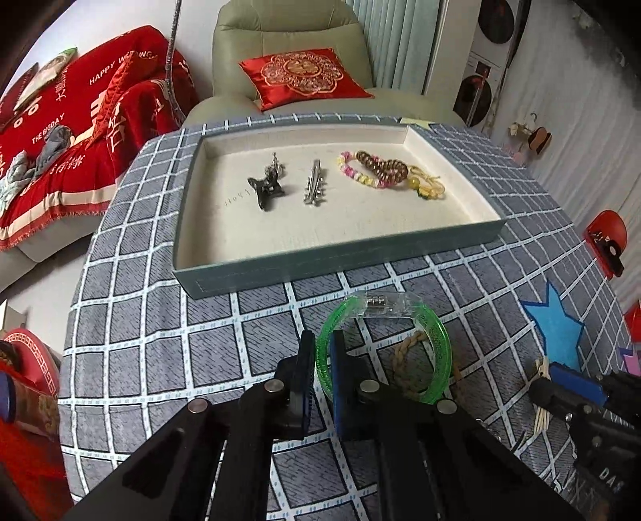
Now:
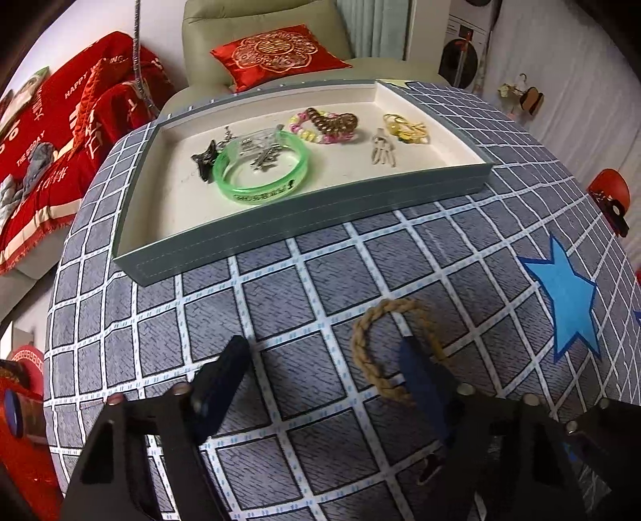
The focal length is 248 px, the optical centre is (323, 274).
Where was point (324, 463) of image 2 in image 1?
[368, 462]
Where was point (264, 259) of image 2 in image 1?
[318, 288]
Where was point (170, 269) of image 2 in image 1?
[229, 287]
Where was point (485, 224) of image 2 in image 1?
[495, 271]
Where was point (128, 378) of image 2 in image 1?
[177, 386]
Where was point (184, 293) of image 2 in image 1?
[242, 312]
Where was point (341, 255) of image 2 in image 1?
[383, 292]
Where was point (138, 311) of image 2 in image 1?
[190, 323]
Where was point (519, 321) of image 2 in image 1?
[517, 353]
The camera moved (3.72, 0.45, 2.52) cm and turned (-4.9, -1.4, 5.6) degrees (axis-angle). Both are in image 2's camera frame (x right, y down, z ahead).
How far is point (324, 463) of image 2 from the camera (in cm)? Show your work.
In image 1: (368, 462)
Lens distortion: too large to triangulate
Depth: about 9.2 cm
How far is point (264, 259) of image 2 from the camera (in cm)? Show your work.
In image 1: (318, 288)
Lens distortion: small
Without the rotation = (318, 288) rotated by (4.9, 1.4, -5.6) degrees = (324, 267)
Parallax in x = 324 - 264 = 60 px
Pixels from centre = 324 - 323 = 1 px
Depth = (focal length * move right - pixels from centre * move ahead) / parallax = (248 * 3.72 - 1 * 2.52) / 60 = (922.56 - 2.52) / 60 = 920.04 / 60 = 15.3 cm
